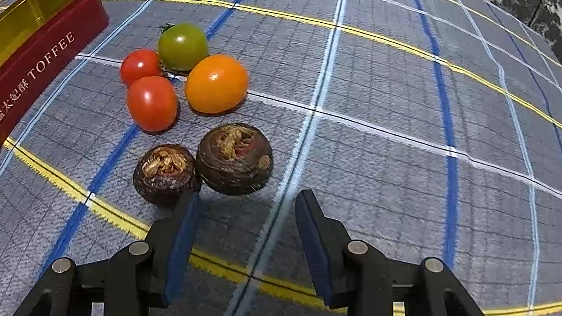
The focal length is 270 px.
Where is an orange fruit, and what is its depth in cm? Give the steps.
Location: (217, 84)
Opposite edges: (187, 99), (245, 70)
Size in the image = sqrt((245 - 187)^2 + (99 - 70)^2) = 65 px
Actual size: about 3.9 cm
Distance from the camera = focal length * actual size / size in the image = 270 * 3.9 / 65 = 16.2 cm
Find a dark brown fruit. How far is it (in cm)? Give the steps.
Location: (235, 155)
Opposite edges: (196, 159), (272, 159)
Size in the image = 272 - 196 = 76 px
Actual size: about 3.7 cm
Distance from the camera = focal length * actual size / size in the image = 270 * 3.7 / 76 = 13.1 cm
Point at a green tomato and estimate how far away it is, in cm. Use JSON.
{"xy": [183, 48], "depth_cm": 17.5}
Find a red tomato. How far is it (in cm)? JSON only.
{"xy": [152, 100], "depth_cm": 14.8}
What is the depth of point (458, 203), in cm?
12.6
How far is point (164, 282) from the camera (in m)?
0.06
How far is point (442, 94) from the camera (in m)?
0.18
